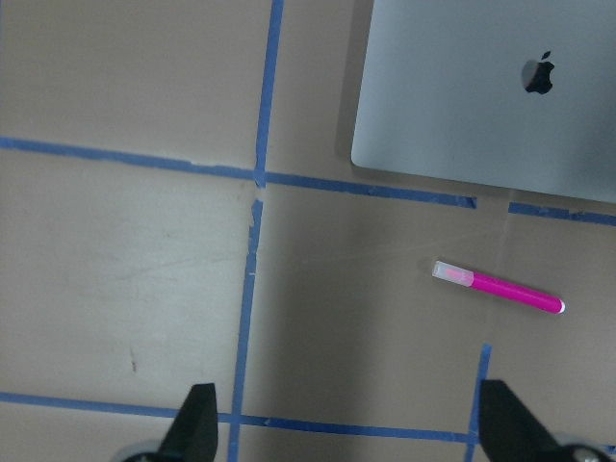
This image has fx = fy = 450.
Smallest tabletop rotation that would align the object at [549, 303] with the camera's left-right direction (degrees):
17
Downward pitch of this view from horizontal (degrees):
81
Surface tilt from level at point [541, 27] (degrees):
1
